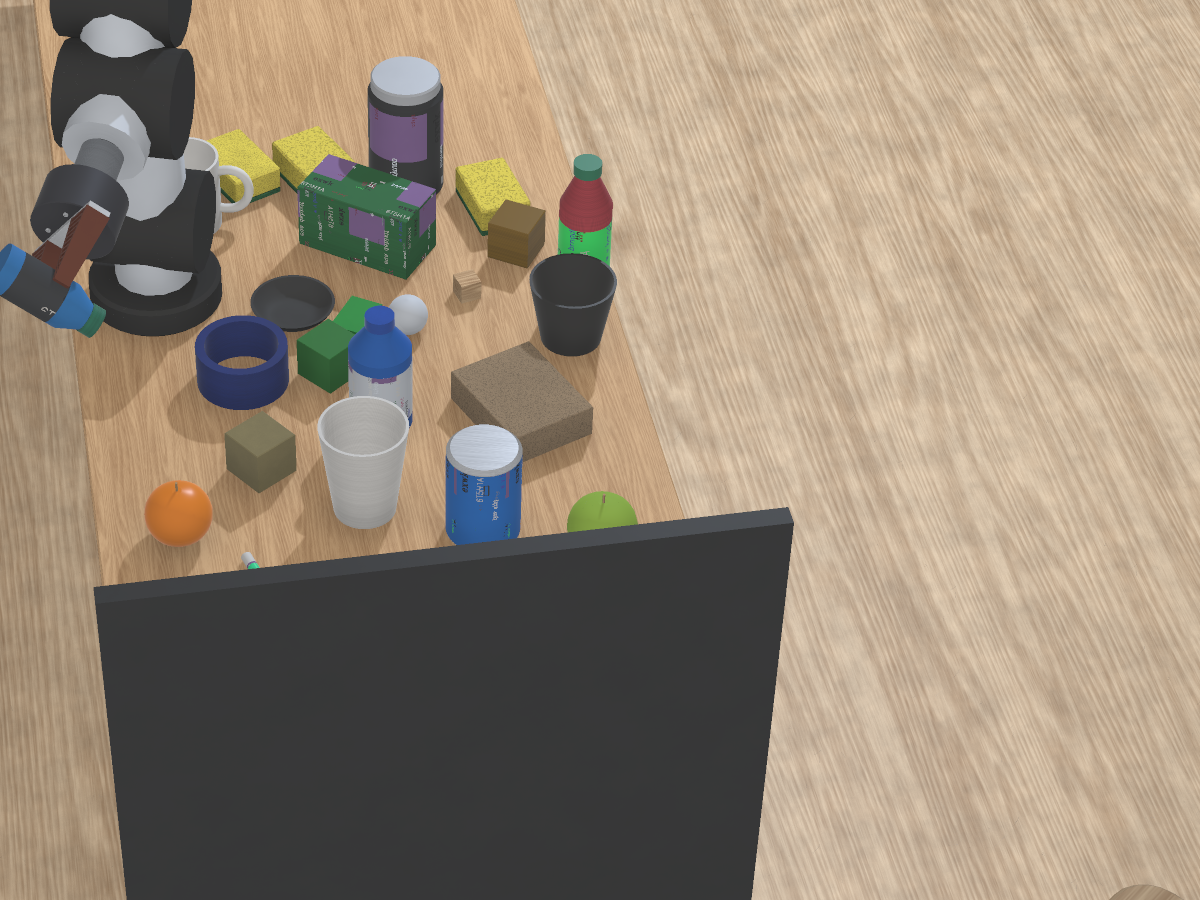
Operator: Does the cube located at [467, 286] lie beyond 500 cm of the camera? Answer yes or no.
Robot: no
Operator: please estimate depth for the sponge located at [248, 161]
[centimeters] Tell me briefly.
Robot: 332 cm from the camera.
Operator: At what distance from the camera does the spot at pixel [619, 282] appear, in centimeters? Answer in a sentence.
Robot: Its depth is about 430 cm.
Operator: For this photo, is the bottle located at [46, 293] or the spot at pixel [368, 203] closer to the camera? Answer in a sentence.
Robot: The bottle located at [46, 293] is closer to the camera.
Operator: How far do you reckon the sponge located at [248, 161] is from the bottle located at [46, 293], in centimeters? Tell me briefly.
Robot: Around 64 cm.
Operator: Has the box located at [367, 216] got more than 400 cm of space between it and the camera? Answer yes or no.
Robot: no
